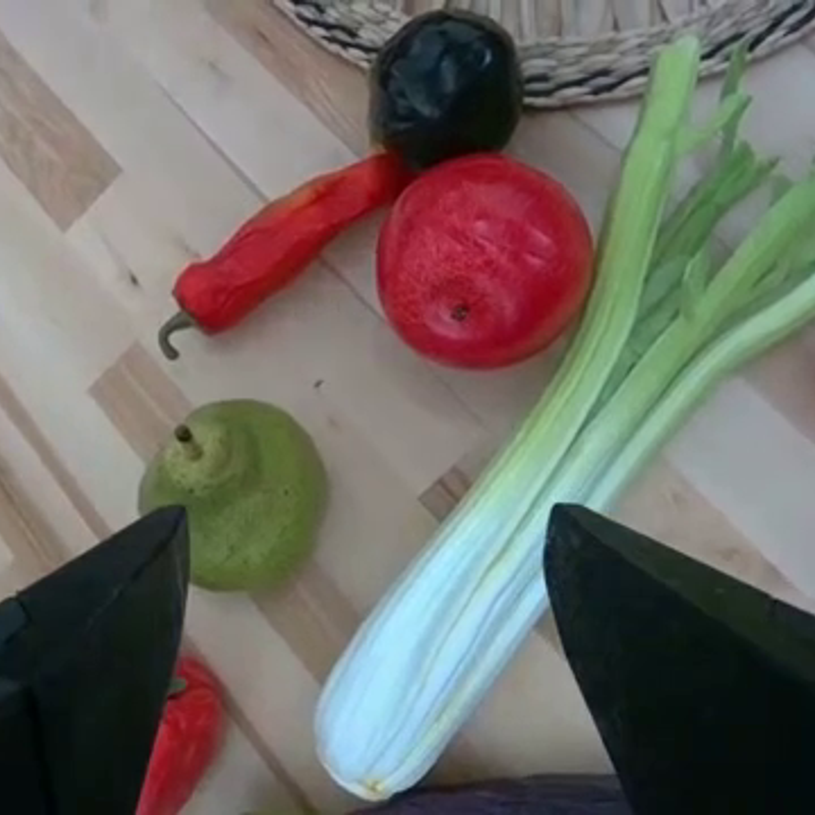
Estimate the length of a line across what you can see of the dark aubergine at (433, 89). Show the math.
Actual size ≈ 5.8 cm
Endpoints: (371, 98), (519, 77)
Apparent size = sqrt((519 - 371)^2 + (98 - 77)^2) = 149 px
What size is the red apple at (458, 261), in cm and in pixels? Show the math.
Actual size ≈ 7.6 cm
Endpoints: (379, 261), (592, 261)
Apparent size = 592 - 379 = 213 px
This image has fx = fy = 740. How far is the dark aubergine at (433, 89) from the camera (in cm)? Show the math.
Depth = focal length * actual size / apparent size = 740 * 5.8 / 149 = 28.8 cm
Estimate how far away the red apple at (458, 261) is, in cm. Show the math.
Depth = focal length * actual size / apparent size = 740 * 7.6 / 213 = 26.4 cm
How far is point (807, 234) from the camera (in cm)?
25.9
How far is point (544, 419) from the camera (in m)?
0.281
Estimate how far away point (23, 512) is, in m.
0.386
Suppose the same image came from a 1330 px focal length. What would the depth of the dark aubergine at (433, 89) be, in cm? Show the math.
Depth = focal length * actual size / apparent size = 1330 * 5.8 / 149 = 51.8 cm
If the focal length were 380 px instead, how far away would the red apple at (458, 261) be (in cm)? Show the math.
Depth = focal length * actual size / apparent size = 380 * 7.6 / 213 = 13.6 cm
